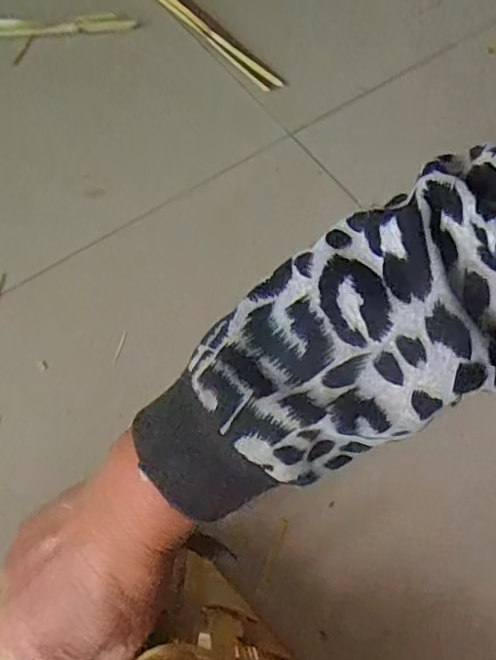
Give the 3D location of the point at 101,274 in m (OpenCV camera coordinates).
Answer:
(-0.113, -0.043, 0.476)

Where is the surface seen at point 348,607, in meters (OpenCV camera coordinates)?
(0.064, 0.177, 0.362)

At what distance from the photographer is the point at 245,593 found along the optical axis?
0.357 m

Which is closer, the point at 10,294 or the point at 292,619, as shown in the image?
the point at 292,619

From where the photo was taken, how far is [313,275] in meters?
0.243

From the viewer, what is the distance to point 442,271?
0.219 m

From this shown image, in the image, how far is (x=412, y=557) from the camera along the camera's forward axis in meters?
0.377

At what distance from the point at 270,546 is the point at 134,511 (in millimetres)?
151

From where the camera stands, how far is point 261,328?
24.8cm

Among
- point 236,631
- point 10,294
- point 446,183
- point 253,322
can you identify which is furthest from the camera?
point 10,294

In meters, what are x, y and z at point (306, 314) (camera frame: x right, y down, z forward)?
(0.024, -0.006, 0.239)

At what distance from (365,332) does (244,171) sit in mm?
329

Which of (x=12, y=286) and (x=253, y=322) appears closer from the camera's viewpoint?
(x=253, y=322)

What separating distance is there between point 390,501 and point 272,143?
32.5 centimetres

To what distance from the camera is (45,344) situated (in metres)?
0.453

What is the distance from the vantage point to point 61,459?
411 millimetres

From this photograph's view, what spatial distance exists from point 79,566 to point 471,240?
21.7 cm

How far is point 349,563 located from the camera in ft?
1.234

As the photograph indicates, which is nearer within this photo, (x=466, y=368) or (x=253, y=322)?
(x=466, y=368)

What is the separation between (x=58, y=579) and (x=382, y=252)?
20.5 cm

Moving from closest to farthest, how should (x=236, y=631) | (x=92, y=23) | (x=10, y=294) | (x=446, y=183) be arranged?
(x=446, y=183), (x=236, y=631), (x=10, y=294), (x=92, y=23)

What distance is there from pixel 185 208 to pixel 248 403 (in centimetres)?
30.8

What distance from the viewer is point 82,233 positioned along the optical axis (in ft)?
1.648
